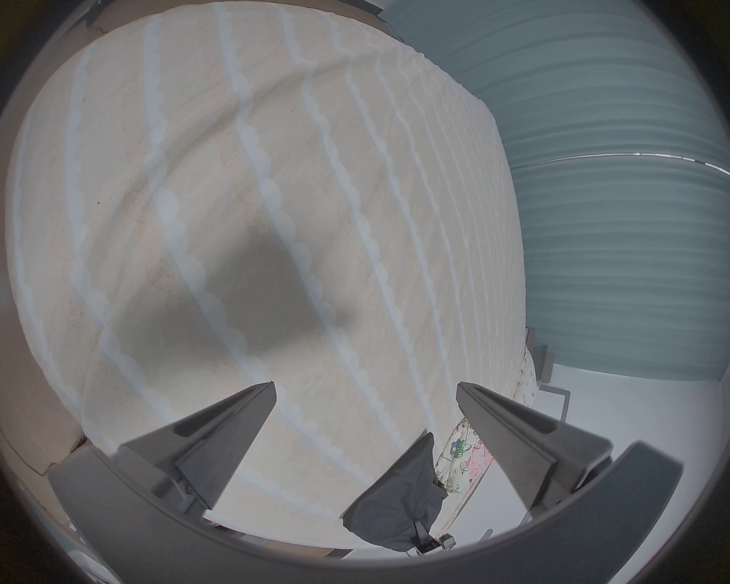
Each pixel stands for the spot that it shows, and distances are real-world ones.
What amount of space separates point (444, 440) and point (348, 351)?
40.5cm

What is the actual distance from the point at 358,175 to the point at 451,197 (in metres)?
0.211

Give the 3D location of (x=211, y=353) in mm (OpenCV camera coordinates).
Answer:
(-107, 43, 115)

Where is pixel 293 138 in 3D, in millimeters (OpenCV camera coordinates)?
(-61, -134, 140)

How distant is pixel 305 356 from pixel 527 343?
6.236 feet

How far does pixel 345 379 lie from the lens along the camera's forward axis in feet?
0.627

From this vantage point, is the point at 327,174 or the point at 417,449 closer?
the point at 327,174

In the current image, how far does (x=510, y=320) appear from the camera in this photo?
2.303ft

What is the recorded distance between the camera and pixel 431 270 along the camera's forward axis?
0.276 metres

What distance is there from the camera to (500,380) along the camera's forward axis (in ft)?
2.265

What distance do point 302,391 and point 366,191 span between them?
206mm

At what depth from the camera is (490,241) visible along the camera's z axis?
46.2cm

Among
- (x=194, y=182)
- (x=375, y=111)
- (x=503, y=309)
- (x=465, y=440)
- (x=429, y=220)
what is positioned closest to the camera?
(x=194, y=182)

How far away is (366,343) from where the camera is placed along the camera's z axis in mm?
206

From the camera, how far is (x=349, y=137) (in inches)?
6.93

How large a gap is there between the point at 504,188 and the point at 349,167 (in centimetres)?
78.3

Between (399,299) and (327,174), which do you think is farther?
(399,299)

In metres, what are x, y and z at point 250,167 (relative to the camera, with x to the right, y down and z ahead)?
(-0.085, -0.095, 0.121)

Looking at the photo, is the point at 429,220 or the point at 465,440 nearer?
the point at 429,220

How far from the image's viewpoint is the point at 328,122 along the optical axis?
159 mm

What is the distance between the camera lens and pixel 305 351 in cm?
16.2

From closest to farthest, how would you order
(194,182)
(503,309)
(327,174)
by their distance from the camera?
1. (194,182)
2. (327,174)
3. (503,309)

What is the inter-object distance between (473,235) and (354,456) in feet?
1.456
